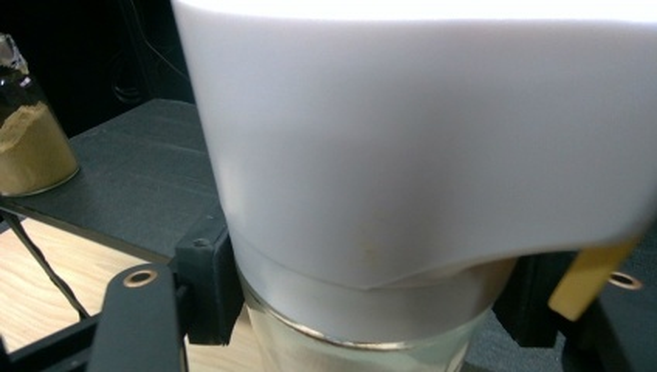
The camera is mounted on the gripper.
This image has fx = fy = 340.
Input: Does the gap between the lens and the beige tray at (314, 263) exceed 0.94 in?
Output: No beige tray in view, so I can't say.
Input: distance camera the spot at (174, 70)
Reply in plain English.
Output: Seen from the camera, the spot at (174, 70) lies at a depth of 57.4 in.
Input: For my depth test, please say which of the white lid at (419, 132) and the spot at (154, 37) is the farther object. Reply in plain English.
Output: For the white lid at (419, 132) versus the spot at (154, 37), the deeper object is the spot at (154, 37).
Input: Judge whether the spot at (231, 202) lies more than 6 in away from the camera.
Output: no
